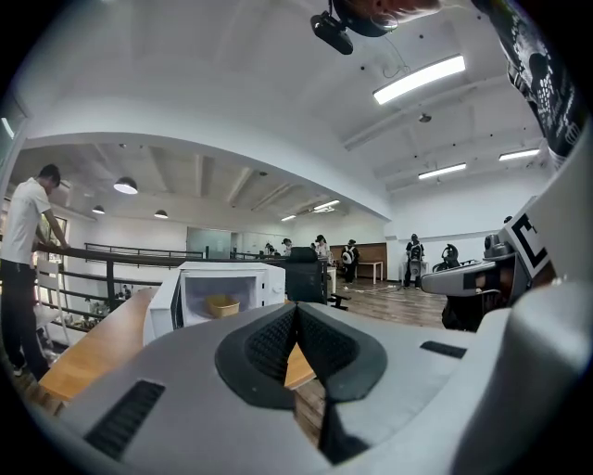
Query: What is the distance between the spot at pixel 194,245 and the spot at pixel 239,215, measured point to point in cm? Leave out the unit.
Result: 203
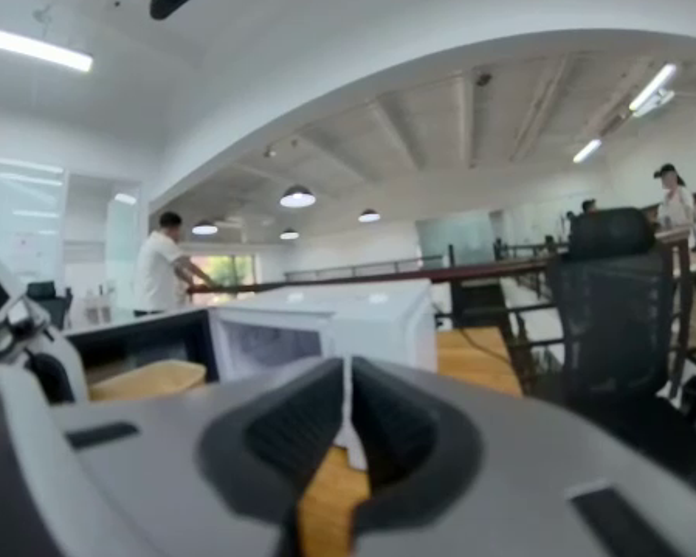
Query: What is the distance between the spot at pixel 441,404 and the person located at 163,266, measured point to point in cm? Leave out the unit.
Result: 208
